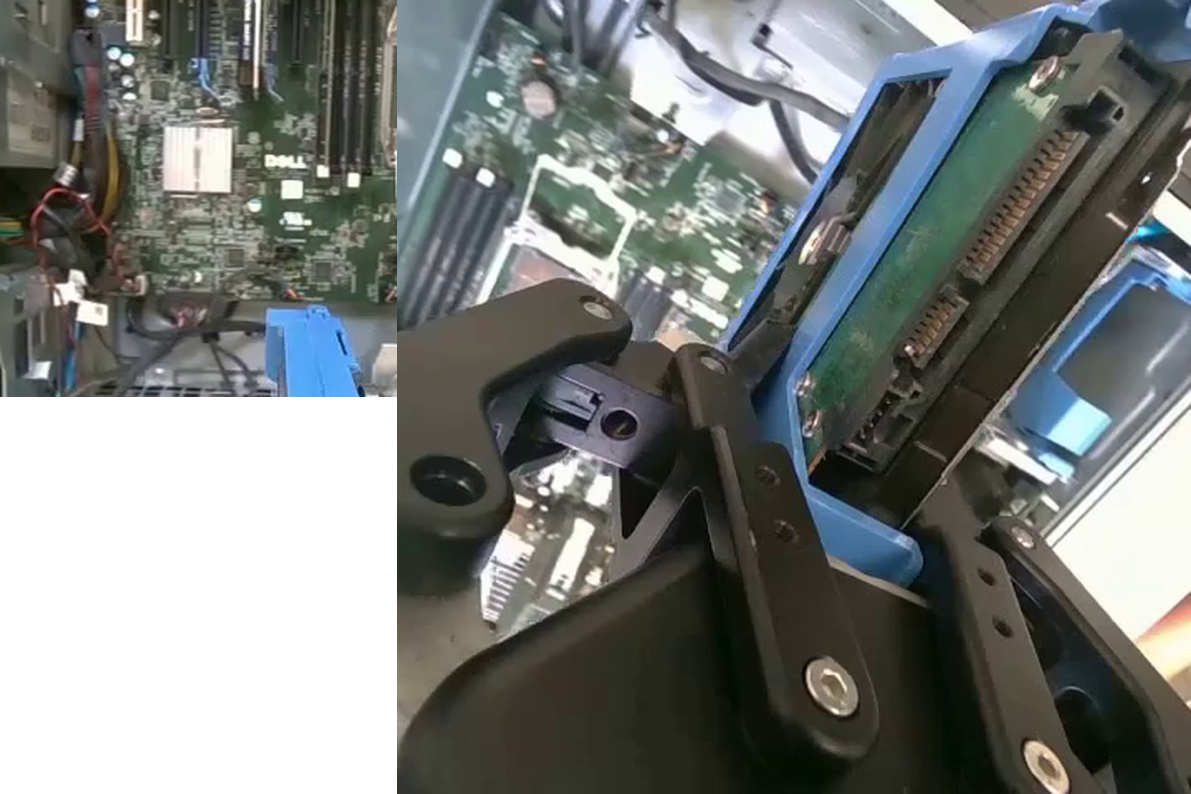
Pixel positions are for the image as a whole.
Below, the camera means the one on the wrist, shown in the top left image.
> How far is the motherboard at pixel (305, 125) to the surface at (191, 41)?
92mm
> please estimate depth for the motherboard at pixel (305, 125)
444mm
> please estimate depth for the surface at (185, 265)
452mm
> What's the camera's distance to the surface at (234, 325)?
445mm
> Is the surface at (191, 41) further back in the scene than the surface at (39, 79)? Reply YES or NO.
YES
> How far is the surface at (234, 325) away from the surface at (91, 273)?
103mm
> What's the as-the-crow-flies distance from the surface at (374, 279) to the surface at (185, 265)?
128mm
